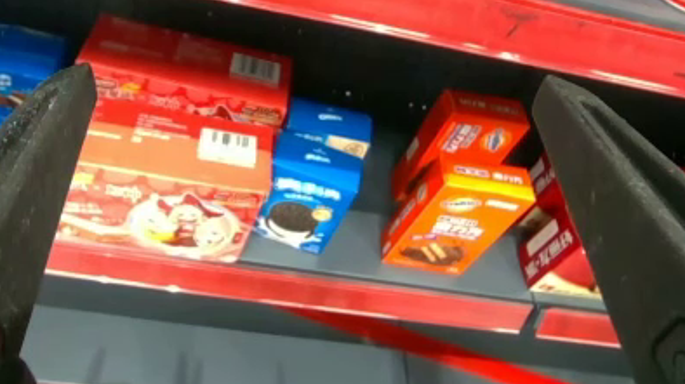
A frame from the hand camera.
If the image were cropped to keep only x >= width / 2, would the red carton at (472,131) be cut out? no
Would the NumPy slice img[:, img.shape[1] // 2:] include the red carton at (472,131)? yes
